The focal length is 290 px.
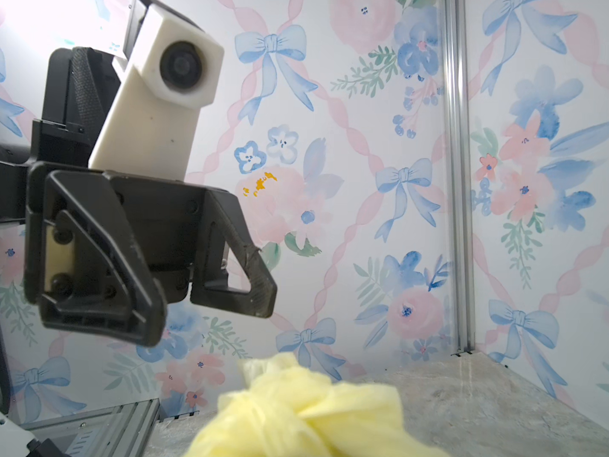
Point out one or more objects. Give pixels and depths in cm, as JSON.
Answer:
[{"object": "knot", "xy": [274, 420], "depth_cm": 6.8}]

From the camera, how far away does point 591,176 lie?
0.46m

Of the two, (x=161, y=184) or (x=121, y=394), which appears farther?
(x=121, y=394)

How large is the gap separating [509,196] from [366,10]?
0.45 meters

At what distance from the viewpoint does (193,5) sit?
517 mm

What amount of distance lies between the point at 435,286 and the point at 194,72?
2.333ft

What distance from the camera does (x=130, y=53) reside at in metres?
0.14

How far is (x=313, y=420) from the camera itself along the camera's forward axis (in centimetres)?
6.7

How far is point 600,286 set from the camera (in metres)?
0.46

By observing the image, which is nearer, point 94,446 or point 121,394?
point 94,446

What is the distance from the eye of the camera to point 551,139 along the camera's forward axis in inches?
20.01

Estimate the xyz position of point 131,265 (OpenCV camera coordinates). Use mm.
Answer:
(-67, 13, 106)

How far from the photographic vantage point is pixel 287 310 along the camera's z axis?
2.061 feet

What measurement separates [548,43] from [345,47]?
33.8cm

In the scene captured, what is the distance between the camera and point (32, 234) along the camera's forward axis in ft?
0.40

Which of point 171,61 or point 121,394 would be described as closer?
point 171,61

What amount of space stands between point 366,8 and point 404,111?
0.21 meters

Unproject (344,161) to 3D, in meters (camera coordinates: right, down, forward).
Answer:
(0.084, -0.134, 0.624)
